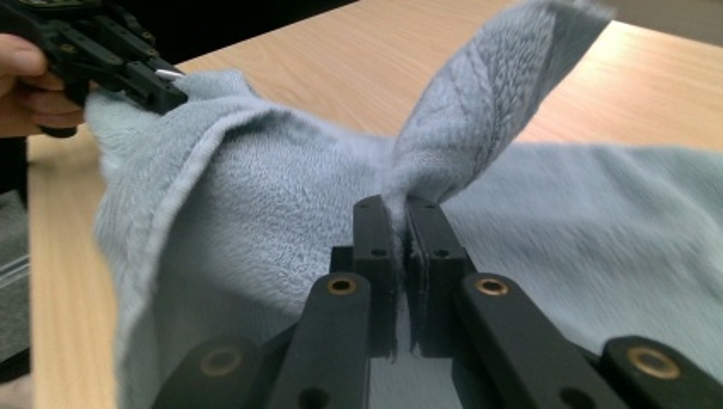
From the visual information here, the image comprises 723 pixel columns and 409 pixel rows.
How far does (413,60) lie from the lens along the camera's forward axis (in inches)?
15.74

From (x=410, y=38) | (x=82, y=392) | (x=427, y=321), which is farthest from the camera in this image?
(x=410, y=38)

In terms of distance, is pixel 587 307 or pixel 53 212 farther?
pixel 53 212

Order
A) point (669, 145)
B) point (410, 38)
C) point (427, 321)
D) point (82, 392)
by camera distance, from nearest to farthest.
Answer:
point (427, 321) < point (82, 392) < point (669, 145) < point (410, 38)

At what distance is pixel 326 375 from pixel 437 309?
3.6 centimetres

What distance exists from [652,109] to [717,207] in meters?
0.110

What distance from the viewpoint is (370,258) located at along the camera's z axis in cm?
7.8

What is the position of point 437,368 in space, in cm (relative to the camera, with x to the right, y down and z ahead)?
(3.7, 7.9, 17.7)

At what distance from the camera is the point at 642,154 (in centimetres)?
26.9

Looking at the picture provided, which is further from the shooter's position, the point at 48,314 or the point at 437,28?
the point at 437,28

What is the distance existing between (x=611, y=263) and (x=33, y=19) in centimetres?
36.2

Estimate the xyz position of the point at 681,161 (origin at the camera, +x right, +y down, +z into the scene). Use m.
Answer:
(0.226, -0.030, 0.260)

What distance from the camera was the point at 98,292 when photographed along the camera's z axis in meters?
0.236

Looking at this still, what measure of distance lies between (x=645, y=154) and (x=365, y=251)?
283 mm

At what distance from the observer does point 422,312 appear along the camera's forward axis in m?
0.081

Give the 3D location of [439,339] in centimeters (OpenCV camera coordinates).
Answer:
(1.7, 3.0, 8.0)

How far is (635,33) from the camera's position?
39.2 centimetres

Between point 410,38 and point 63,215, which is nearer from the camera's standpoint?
point 63,215

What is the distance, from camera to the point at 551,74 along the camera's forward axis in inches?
5.04

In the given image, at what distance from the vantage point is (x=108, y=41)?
251 millimetres

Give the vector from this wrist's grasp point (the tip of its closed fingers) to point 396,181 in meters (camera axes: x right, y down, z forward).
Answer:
(0.003, -0.014, 0.010)

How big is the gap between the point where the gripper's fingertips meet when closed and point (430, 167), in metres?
0.026

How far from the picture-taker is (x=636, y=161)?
0.265 m

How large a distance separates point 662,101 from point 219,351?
0.389m

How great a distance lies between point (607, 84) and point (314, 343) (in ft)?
1.264

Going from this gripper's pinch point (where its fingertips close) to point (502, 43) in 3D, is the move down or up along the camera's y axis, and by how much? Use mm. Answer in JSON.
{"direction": "up", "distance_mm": 57}

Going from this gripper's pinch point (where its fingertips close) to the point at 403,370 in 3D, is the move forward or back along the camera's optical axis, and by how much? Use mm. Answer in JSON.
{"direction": "forward", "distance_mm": 65}
